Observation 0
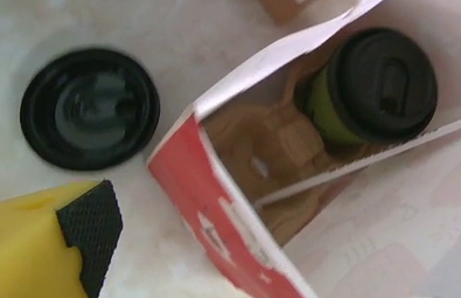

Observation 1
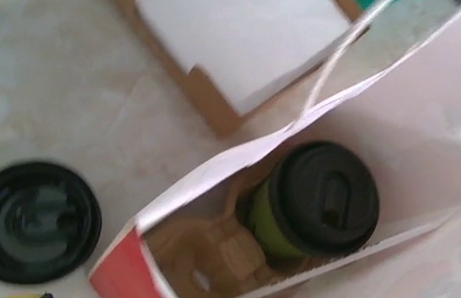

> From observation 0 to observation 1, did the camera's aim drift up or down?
up
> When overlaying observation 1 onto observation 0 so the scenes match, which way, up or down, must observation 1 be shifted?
up
